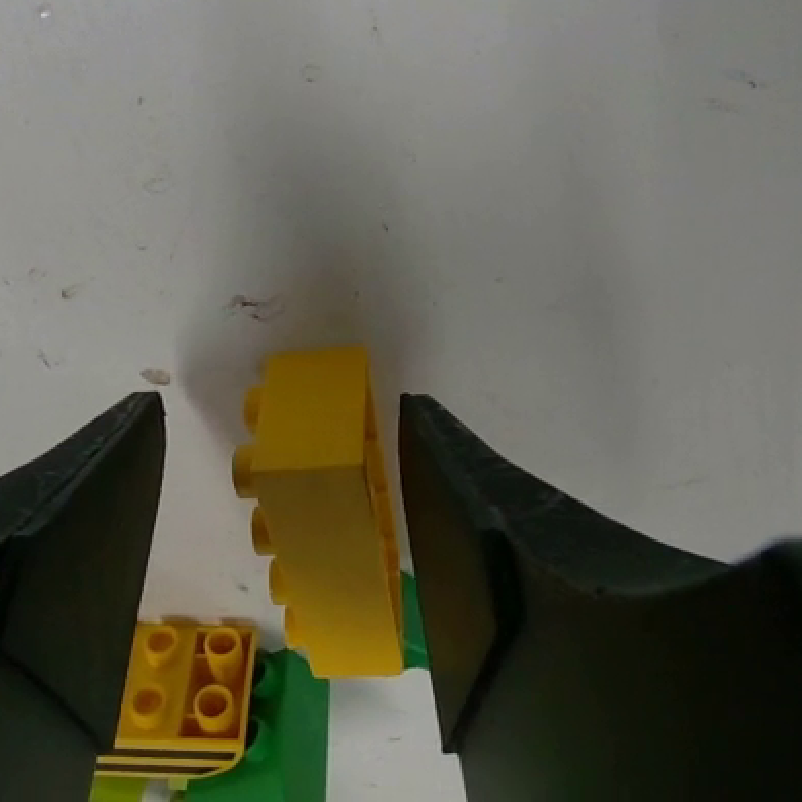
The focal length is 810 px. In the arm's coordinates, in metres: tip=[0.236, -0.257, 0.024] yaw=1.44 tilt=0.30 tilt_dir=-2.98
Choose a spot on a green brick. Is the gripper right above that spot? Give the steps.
Green brick: pixel (298, 704)
Spot straight below the gripper: (275, 408)
Gap right in the image ≈ 0.002 m
Gap up in the image ≈ -0.102 m
Image right, in the arm's axes = (cos(yaw), sin(yaw)) = (cos(1.44), sin(1.44)) = (0.130, 0.991)
Image up, in the arm's axes = (-sin(yaw), cos(yaw)) = (-0.991, 0.130)
Move = gap right × image right + gap up × image up = 0.002 × (0.130, 0.991) + (-0.102) × (-0.991, 0.130) = (0.101, -0.011) m
Target = tip + move = (0.236, -0.257) + (0.101, -0.011) = (0.337, -0.268) m
Length of the move = √(0.101² + (-0.011)²) = 0.102 m
Lined up (within 0.02 m)? 0.102 ≥ 0.02, so no
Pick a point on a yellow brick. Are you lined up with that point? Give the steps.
Yellow brick: pixel (318, 526)
Spot straight below the gripper: (275, 408)
Gap right in the image ≈ 0.009 m
Gap up in the image ≈ -0.009 m
Image right, in the arm's axes = (cos(yaw), sin(yaw)) = (cos(1.44), sin(1.44)) = (0.130, 0.991)
Image up, in the arm's axes = (-sin(yaw), cos(yaw)) = (-0.991, 0.130)
Move = gap right × image right + gap up × image up = 0.009 × (0.130, 0.991) + (-0.009) × (-0.991, 0.130) = (0.010, 0.008) m
Target = tip + move = (0.236, -0.257) + (0.010, 0.008) = (0.246, -0.249) m
Length of the move = √(0.010² + 0.008²) = 0.013 m
Lined up (within 0.02 m)? 0.013 < 0.02, so yes
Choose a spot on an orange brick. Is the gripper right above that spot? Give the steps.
Orange brick: pixel (183, 679)
Spot straight below the gripper: (275, 408)
Gap right in the image ≈ -0.026 m
Gap up in the image ≈ -0.088 m
Image right, in the arm's axes = (cos(yaw), sin(yaw)) = (cos(1.44), sin(1.44)) = (0.130, 0.991)
Image up, in the arm's axes = (-sin(yaw), cos(yaw)) = (-0.991, 0.130)
Move = gap right × image right + gap up × image up = -0.026 × (0.130, 0.991) + (-0.088) × (-0.991, 0.130) = (0.084, -0.037) m
Target = tip + move = (0.236, -0.257) + (0.084, -0.037) = (0.320, -0.294) m
Length of the move = √(0.084² + (-0.037)²) = 0.092 m
Lined up (within 0.02 m)? 0.092 ≥ 0.02, so no
